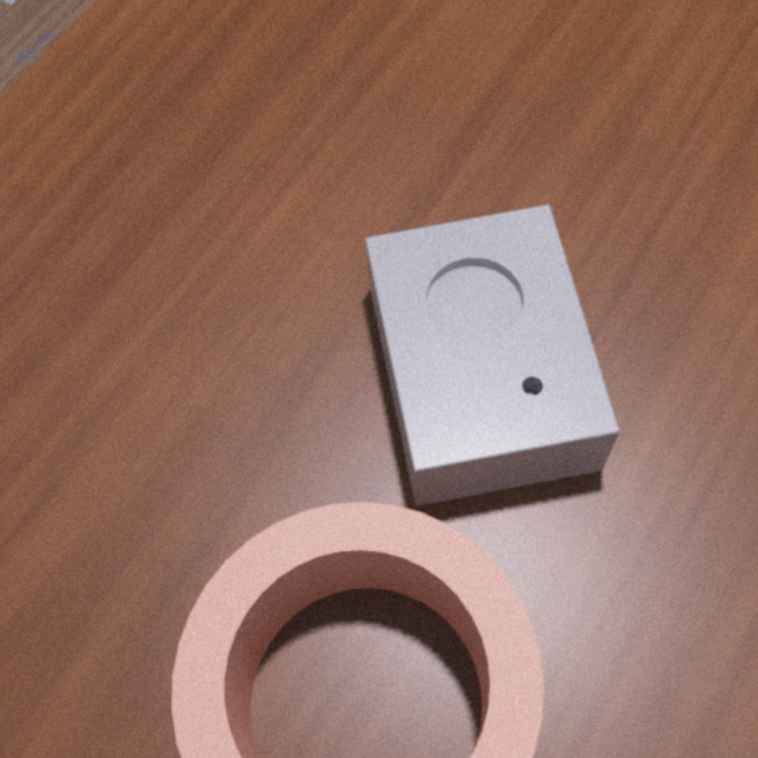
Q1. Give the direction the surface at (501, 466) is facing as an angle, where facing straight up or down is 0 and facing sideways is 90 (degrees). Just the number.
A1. 90

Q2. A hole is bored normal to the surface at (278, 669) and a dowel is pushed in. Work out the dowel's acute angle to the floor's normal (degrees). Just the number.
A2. 0

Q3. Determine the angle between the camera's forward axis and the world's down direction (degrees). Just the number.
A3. 25

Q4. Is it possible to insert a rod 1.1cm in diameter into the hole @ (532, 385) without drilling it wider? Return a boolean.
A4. False

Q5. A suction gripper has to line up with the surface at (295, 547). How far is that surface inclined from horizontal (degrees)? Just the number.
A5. 0

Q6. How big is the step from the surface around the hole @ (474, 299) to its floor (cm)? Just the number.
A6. 0.5

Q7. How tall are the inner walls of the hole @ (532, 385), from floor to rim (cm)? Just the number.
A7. 1.0

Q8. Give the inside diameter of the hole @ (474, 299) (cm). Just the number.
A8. 3.4

